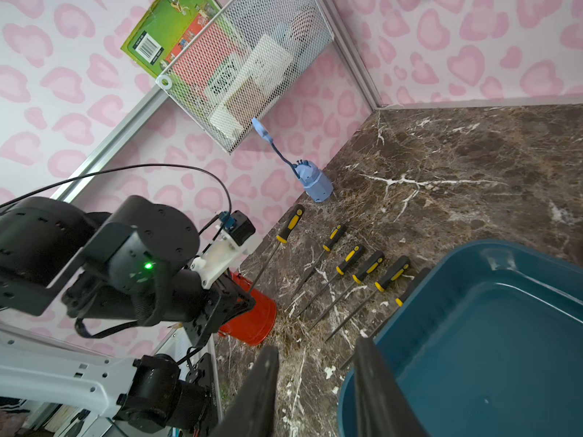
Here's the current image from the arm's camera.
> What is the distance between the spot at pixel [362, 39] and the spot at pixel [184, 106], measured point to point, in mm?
Approx. 462 millimetres
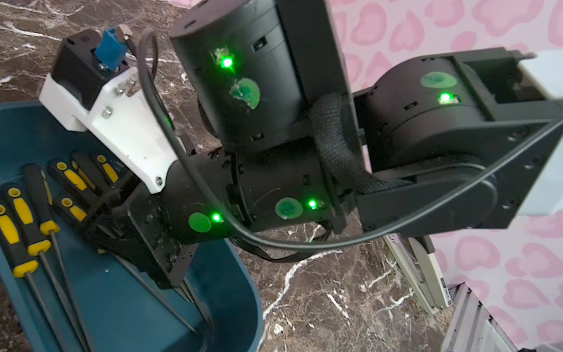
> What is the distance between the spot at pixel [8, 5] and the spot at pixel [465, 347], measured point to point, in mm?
Approx. 803 millimetres
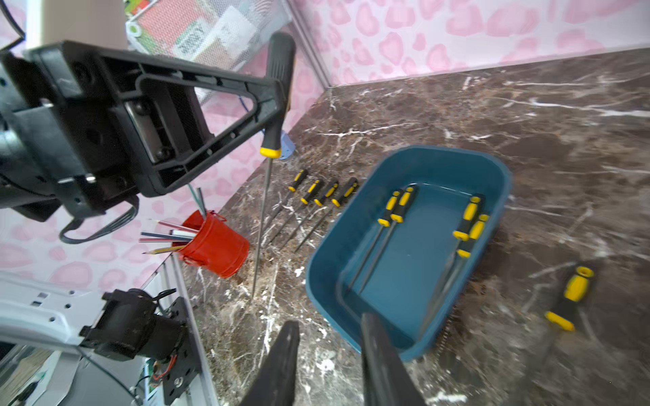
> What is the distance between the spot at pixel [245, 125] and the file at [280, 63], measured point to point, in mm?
Approx. 38 millimetres
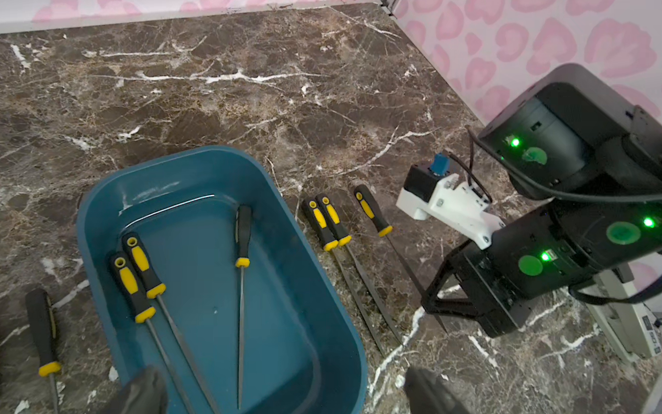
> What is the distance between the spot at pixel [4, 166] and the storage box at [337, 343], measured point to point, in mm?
Approx. 347 millimetres
